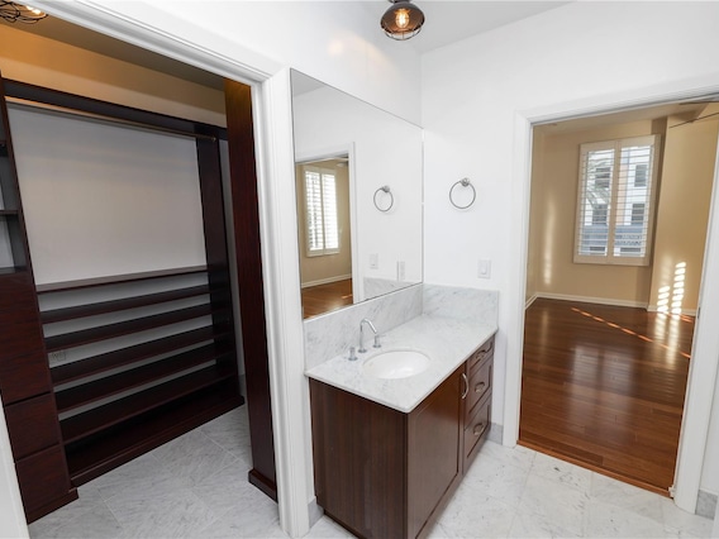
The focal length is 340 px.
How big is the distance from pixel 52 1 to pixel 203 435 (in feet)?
8.34

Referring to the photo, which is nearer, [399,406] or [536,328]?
[399,406]

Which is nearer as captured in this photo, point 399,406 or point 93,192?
point 399,406

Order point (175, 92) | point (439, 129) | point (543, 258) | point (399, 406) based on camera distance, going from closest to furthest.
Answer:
point (399, 406) → point (439, 129) → point (175, 92) → point (543, 258)

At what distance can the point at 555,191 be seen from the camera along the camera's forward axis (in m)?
5.62

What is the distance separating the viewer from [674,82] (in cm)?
156

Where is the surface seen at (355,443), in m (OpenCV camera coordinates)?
(-0.02, 0.78, 1.55)

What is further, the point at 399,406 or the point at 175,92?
the point at 175,92

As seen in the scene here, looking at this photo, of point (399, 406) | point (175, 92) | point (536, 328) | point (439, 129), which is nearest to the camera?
point (399, 406)

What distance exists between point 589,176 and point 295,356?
224 inches

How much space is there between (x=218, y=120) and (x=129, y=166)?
0.83 meters

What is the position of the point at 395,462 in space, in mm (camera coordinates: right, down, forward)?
(152, 793, 1400)

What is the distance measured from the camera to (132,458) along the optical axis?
7.61 feet

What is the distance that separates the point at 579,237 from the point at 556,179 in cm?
104

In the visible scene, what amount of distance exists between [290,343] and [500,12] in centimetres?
209

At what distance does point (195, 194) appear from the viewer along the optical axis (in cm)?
294

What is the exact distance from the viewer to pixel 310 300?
5.58 feet

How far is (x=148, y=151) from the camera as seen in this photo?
265 centimetres

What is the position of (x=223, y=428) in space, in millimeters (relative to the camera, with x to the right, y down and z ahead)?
(-1023, 1205, 2648)

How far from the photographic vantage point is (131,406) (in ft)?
8.10

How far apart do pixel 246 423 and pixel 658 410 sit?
126 inches

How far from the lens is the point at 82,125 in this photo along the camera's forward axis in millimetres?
2350

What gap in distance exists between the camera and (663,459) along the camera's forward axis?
6.73 ft
